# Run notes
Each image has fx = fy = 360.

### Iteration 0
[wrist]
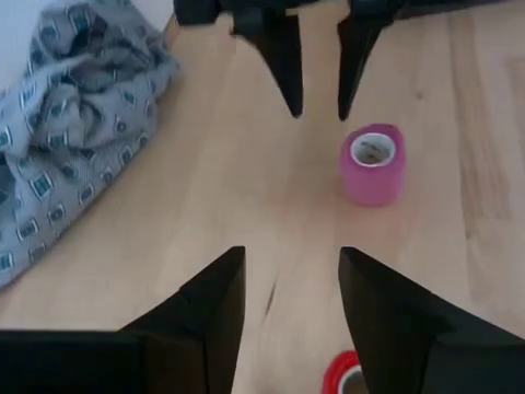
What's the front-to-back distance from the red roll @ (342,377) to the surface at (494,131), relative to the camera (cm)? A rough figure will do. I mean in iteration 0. 12

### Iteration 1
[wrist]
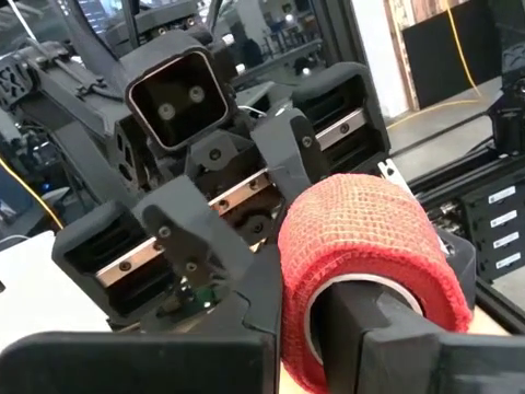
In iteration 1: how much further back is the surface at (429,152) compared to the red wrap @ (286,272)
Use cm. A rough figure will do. 245
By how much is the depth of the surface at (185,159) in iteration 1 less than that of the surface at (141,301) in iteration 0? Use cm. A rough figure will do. 9
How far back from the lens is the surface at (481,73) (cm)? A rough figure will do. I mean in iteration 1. 311
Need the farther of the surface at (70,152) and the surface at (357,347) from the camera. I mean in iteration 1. surface at (70,152)
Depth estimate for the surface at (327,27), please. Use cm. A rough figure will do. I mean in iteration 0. 44
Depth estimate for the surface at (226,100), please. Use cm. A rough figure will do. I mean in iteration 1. 19
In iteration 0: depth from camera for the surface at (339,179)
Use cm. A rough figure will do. 32
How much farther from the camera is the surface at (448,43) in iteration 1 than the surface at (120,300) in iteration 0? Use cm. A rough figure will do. 277
